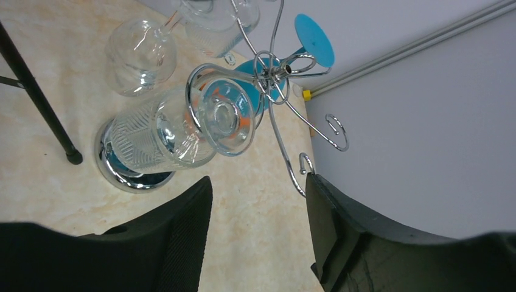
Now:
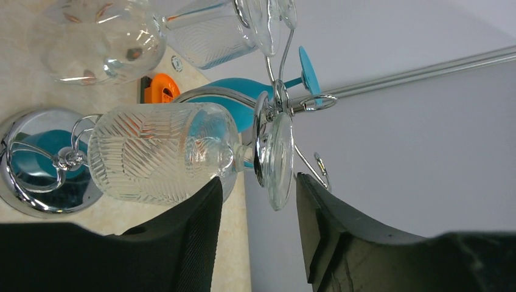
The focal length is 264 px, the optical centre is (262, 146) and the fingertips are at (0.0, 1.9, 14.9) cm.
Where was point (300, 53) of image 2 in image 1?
[296, 21]
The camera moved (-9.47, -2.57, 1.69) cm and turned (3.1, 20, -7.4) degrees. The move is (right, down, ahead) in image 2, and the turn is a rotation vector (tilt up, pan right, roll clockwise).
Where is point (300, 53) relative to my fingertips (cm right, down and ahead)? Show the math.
Same point in image 1: (296, 21)
Lens distortion: small
Without the rotation = (296, 21) rotated by (-3.1, -20, 7.4) degrees = (218, 37)
Disparity in x = 218 − 300 = -82 px
Pixels from centre = 218 − 262 = -44 px
Depth = (focal length × move right − pixels from centre × move ahead) ÷ disparity = (264 × (-9.47) − (-44) × 1.69) ÷ (-82) = (-2500.08 − (-74.36)) ÷ (-82) = -2425.72 ÷ (-82) = 29.6 cm
Right of the camera = (x − centre x) × depth ÷ focal length = (300 − 262) × 29.6 ÷ 264 = 4.3 cm
Down from the camera = (y − centre y) × depth ÷ focal length = (53 − 146) × 29.6 ÷ 264 = -10.4 cm
From the fingertips = (right, down, depth) − fingertips = (4.3, -10.4, 29.6) − (0.0, 1.9, 14.9) = (4.3, -12.3, 14.7) cm
Between the fingers? no
